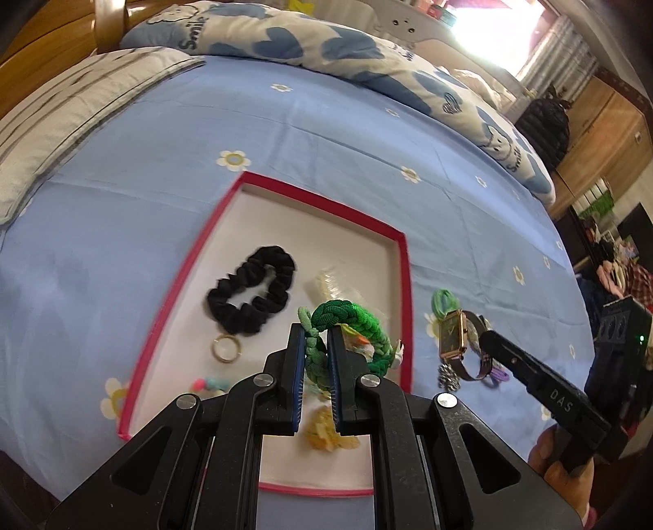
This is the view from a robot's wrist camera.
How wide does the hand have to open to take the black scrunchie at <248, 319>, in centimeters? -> about 4.9 cm
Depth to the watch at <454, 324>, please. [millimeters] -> about 165 mm
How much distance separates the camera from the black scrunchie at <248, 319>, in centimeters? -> about 18.8 cm
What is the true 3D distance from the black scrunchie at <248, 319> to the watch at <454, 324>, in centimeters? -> about 15.8 cm
